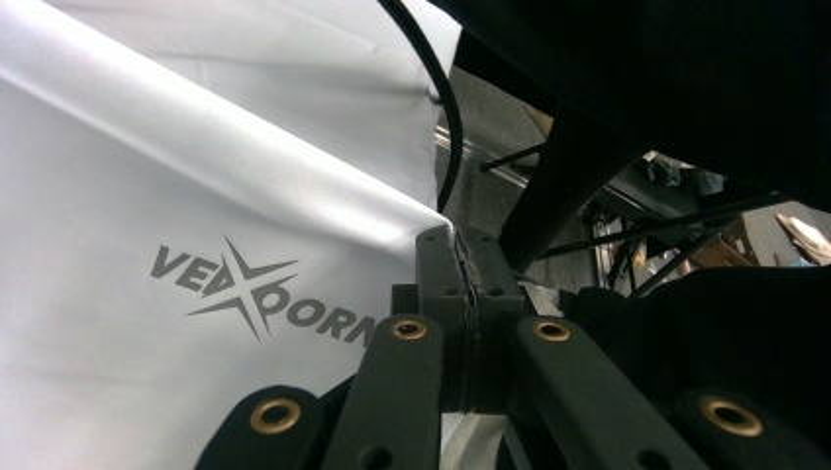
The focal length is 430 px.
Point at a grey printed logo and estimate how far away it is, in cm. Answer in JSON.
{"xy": [245, 288], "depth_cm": 17.1}
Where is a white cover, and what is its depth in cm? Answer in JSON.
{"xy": [146, 169], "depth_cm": 16.9}
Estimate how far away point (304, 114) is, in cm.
25.2
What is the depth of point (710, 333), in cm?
25.9
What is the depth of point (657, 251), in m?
1.23
